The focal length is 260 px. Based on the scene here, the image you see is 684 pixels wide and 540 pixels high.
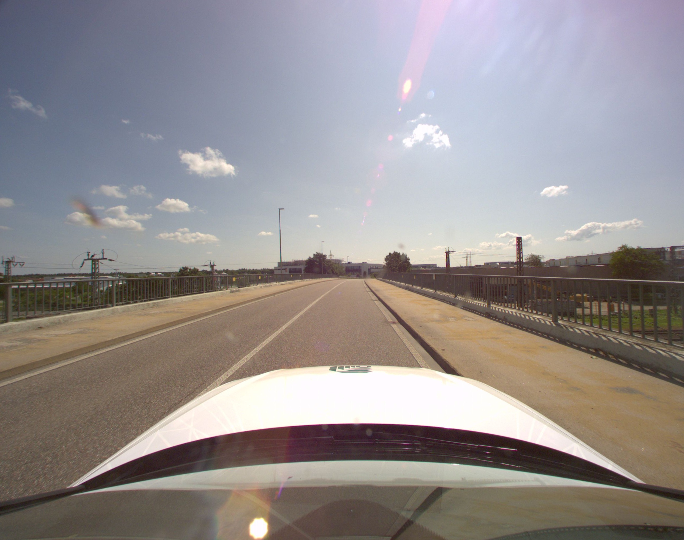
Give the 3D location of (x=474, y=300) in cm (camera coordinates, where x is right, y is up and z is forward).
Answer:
(436, -108, 871)

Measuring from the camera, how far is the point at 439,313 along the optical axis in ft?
25.7

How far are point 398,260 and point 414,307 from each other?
62779 millimetres

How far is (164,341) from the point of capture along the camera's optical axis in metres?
5.72

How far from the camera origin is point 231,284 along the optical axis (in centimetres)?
1662

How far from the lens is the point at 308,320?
25.5ft

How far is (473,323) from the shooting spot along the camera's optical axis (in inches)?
248

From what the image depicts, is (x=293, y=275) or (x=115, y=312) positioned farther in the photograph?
(x=293, y=275)

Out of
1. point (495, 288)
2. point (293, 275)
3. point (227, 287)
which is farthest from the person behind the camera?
point (293, 275)

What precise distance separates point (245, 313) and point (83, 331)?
13.4 ft

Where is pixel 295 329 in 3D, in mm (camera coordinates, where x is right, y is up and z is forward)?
(-1297, -1540, 6504)

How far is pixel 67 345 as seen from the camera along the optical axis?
4.88 meters

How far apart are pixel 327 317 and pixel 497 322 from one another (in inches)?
188

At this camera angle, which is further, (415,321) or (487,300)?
(487,300)

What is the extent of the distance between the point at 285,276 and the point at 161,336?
23.3 meters

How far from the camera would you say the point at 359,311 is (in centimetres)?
939

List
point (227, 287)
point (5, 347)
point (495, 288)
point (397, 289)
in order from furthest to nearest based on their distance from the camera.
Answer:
point (397, 289) > point (227, 287) > point (495, 288) > point (5, 347)

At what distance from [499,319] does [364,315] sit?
3.87 metres

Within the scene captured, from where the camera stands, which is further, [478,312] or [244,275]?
[244,275]

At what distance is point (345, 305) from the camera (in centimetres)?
1109

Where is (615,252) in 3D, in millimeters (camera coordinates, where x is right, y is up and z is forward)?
(71120, 4046, 67744)

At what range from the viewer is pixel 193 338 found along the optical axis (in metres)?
5.89

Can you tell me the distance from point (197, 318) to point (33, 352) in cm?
385
